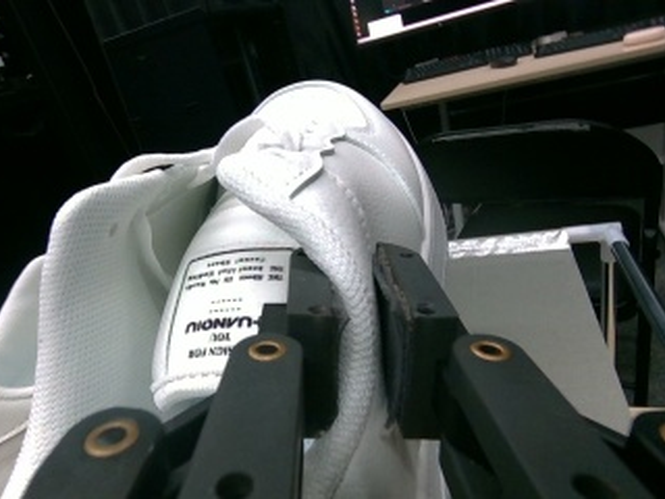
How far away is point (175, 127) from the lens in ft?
5.190

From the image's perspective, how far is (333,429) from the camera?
82mm

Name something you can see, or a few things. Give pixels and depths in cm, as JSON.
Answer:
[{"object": "white sneaker", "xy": [308, 208], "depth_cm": 10.1}]

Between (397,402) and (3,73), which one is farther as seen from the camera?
(3,73)

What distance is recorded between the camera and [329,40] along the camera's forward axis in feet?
6.332

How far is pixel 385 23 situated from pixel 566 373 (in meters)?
1.679

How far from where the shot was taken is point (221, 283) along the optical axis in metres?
0.099

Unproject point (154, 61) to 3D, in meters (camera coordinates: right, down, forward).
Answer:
(-0.601, -0.636, 1.492)

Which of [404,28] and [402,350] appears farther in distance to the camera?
[404,28]

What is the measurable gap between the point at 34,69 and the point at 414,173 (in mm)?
1509

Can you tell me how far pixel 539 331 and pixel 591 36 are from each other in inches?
59.54

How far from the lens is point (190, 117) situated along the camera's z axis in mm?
1574

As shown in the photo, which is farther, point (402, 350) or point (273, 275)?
point (273, 275)

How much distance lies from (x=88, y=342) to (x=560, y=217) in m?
1.225

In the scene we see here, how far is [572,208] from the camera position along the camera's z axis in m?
1.161

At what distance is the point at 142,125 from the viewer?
156.0 centimetres

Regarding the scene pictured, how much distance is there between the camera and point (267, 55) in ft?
6.240

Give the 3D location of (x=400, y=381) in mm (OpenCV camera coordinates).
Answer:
(12, 23, 79)
